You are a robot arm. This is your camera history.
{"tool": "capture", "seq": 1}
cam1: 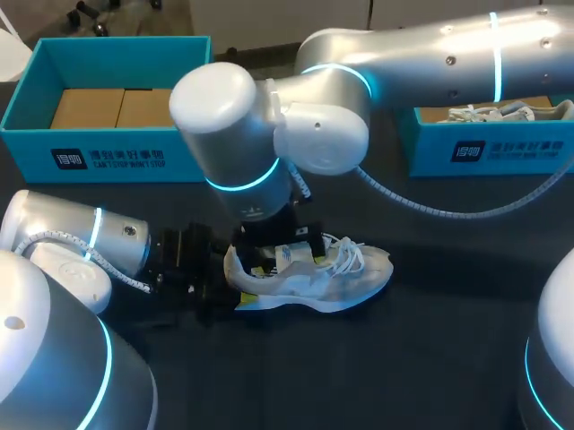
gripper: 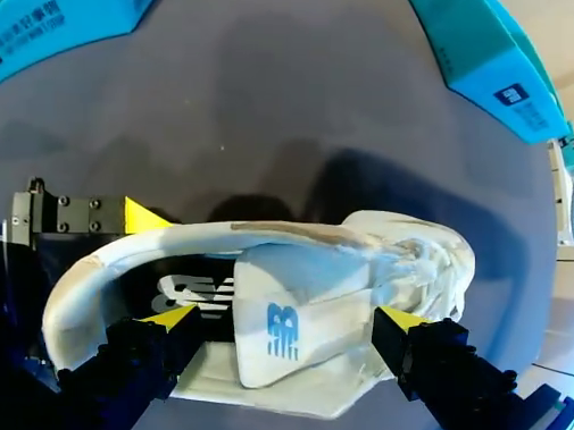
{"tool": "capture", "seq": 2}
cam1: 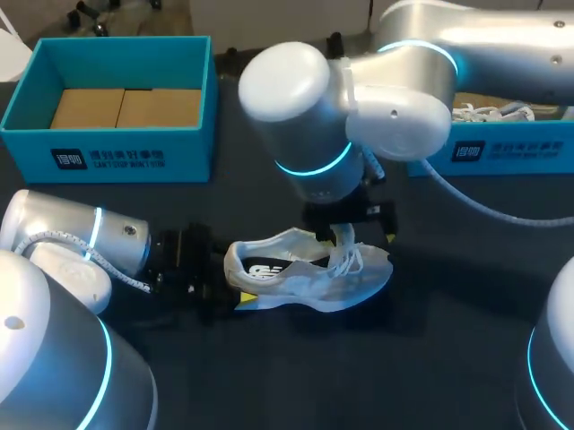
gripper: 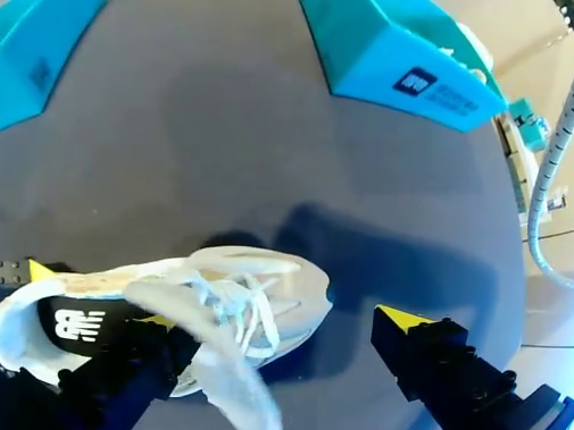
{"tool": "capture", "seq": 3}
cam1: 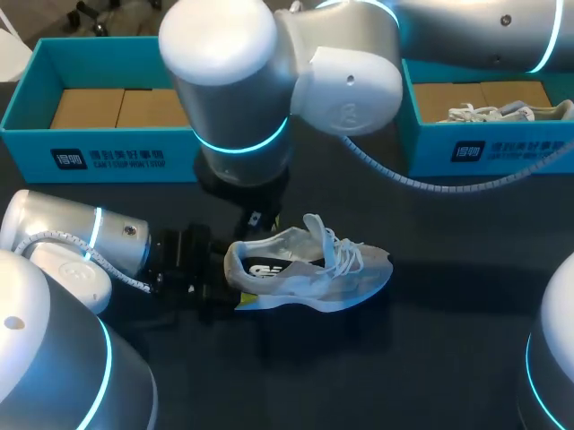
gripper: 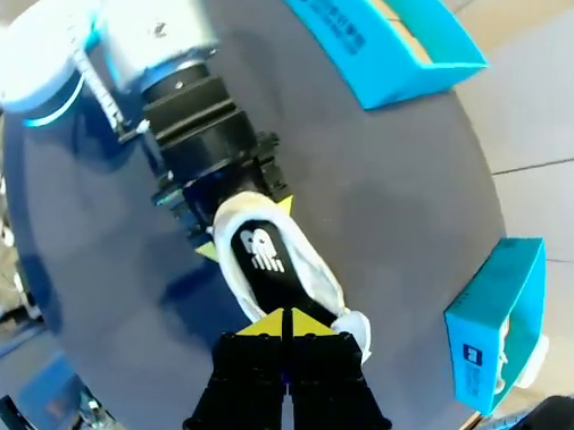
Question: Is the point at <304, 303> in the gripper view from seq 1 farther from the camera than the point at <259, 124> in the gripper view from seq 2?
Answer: nope

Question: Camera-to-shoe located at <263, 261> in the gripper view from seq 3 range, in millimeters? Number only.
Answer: 261

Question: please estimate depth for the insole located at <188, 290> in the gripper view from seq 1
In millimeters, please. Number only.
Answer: 127

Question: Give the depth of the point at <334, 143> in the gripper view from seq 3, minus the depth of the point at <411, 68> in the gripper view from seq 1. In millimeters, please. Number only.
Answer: 97

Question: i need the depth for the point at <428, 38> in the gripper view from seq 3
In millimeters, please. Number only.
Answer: 374

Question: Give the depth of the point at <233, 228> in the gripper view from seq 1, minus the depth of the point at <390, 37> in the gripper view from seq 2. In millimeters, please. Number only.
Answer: -105

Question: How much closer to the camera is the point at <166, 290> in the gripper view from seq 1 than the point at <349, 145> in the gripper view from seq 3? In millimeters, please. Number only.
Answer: 218

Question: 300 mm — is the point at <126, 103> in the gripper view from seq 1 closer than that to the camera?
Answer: yep

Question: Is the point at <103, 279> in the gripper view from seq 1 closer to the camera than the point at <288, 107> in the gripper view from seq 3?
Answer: yep

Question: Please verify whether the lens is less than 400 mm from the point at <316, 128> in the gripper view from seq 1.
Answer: yep

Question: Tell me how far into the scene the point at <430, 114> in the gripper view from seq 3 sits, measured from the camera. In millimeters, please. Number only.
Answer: 394

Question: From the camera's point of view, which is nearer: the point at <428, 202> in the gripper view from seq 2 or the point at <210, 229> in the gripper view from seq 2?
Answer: point at <210, 229> in the gripper view from seq 2

